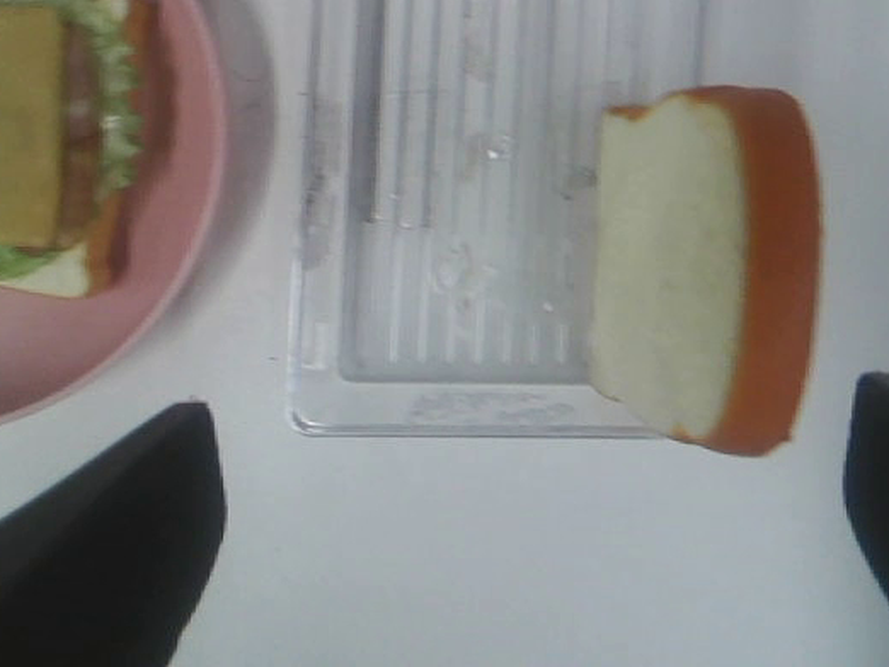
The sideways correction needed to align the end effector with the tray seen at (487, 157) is 0.8 cm to the left.
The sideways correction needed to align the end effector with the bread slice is 5.0 cm to the right.
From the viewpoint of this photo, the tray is 32.8 cm away.
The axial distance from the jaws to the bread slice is 10.6 cm.
